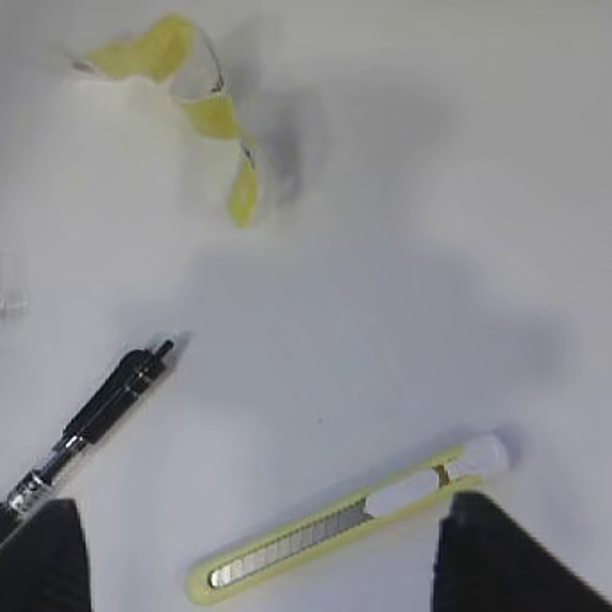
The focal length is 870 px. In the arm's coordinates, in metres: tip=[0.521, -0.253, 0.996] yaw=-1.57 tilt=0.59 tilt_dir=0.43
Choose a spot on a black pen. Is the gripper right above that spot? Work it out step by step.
Black pen: pixel (47, 473)
Going straight down, the gripper lands at: (396, 461)
Gap right in the picture ≈ -0.137 m
Gap up in the picture ≈ -0.005 m
Picture right, in the arm's axes = (cos(yaw), sin(yaw)) = (cos(-1.57), sin(-1.57)) = (0.001, -1.000)
Picture up, in the arm's axes = (-sin(yaw), cos(yaw)) = (1.000, 0.001)
Move = gap right × picture right + gap up × picture up = -0.137 × (0.001, -1.000) + (-0.005) × (1.000, 0.001) = (-0.005, 0.137) m
Goal = tip + move = (0.521, -0.253) + (-0.005, 0.137) = (0.516, -0.116) m
Distance to move = √((-0.005)² + 0.137²) = 0.137 m
Lined up (within 0.02 m)? 0.137 ≥ 0.02, so no
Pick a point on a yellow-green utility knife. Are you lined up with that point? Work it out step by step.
Yellow-green utility knife: pixel (350, 521)
Going straight down, the gripper lands at: (396, 461)
Gap right in the picture ≈ -0.016 m
Gap up in the picture ≈ -0.021 m
Picture right, in the arm's axes = (cos(yaw), sin(yaw)) = (cos(-1.57), sin(-1.57)) = (0.001, -1.000)
Picture up, in the arm's axes = (-sin(yaw), cos(yaw)) = (1.000, 0.001)
Move = gap right × picture right + gap up × picture up = -0.016 × (0.001, -1.000) + (-0.021) × (1.000, 0.001) = (-0.021, 0.016) m
Goal = tip + move = (0.521, -0.253) + (-0.021, 0.016) = (0.500, -0.237) m
Distance to move = √((-0.021)² + 0.016²) = 0.026 m
Lined up (within 0.02 m)? 0.026 ≥ 0.02, so no
